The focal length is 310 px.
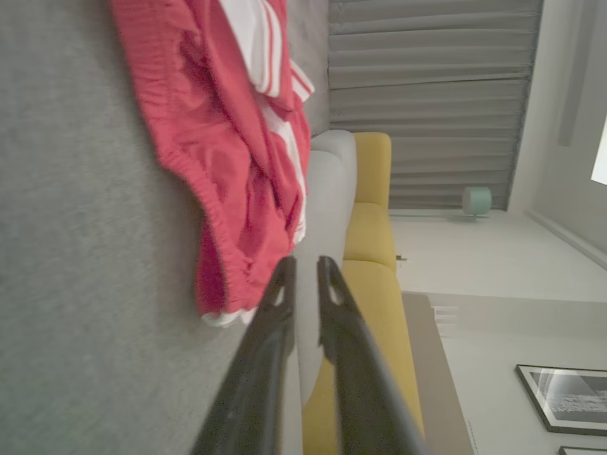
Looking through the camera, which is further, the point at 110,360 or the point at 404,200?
the point at 404,200

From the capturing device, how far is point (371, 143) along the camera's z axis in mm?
2806

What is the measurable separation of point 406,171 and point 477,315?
2.100 metres

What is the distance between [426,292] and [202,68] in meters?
2.125

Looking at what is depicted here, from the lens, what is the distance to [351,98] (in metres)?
3.495

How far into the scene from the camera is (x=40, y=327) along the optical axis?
3.91 inches

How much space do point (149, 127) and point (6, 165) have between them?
59 mm

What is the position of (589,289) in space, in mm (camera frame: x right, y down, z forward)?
(1894, 410, 1953)

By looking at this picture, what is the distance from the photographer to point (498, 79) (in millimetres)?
3153

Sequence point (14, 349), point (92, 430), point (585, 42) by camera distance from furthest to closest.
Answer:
point (585, 42) → point (92, 430) → point (14, 349)

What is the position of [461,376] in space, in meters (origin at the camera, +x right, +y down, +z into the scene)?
(0.859, 0.814, 1.623)

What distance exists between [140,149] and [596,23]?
154.30 inches

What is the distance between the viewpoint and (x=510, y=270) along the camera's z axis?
223.7 centimetres

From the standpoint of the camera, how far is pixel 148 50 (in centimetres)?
12.5

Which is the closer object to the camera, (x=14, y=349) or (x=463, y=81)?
(x=14, y=349)

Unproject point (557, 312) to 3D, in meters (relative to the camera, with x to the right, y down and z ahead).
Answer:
(1.601, 0.534, 1.866)

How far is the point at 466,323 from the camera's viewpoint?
200.0 cm

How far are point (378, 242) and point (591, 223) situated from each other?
6.630 ft

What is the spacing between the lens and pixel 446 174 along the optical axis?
358.9cm

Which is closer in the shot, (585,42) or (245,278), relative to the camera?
(245,278)

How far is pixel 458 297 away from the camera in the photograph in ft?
6.433

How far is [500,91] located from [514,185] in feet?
3.263

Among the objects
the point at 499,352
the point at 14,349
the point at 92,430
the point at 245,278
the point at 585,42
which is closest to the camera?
the point at 14,349
